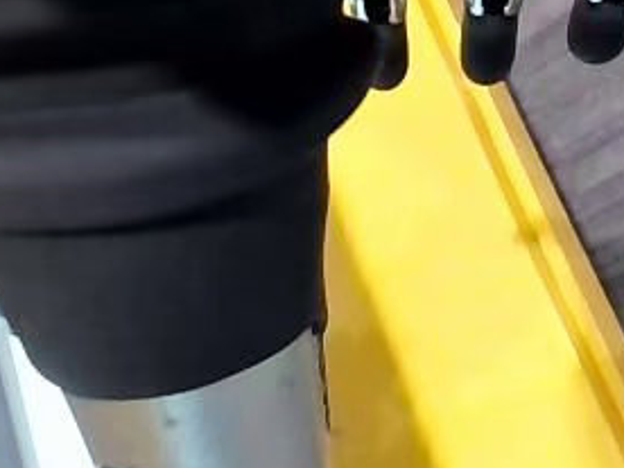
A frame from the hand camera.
Question: Compute the depth of the spot at (453,356) in camera coordinates. (in mm)
Answer: 491 mm

Question: Work out how far the spot at (417,159) is from the camera's viewpoint. (in mm)
Answer: 521 mm

Question: So how far is the spot at (428,405) from the spot at (453,356)? (in mm)
Answer: 42 mm

Question: camera to the spot at (568,143) longer than camera to the spot at (286,326)? Answer yes or no.
Answer: Yes

Question: Camera-to-spot at (317,317) range? (in mm)
Answer: 70 mm

Question: How far off is the spot at (428,405) from whoever took this picture? (in mm)
Answer: 500 mm

Question: Please report the distance between the lens and the spot at (374,331). (in mm)
Answer: 531 mm

